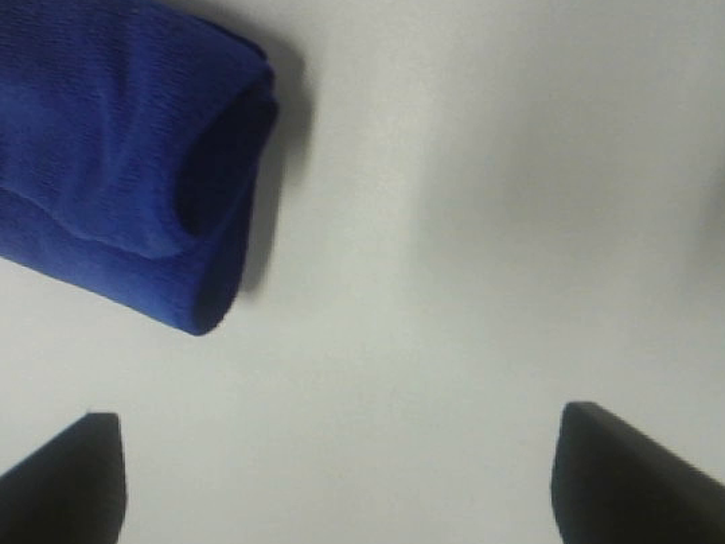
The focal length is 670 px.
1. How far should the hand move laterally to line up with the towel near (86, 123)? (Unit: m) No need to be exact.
left: 0.06
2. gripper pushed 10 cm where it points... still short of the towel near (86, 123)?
nope
